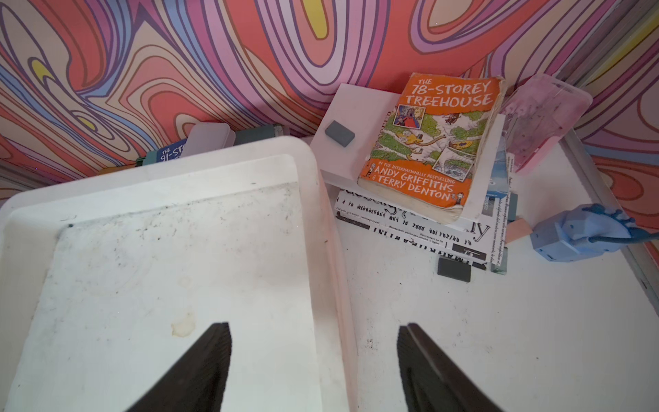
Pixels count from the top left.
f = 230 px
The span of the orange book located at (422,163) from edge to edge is 13.3 cm.
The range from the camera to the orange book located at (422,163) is 30.5 cm.
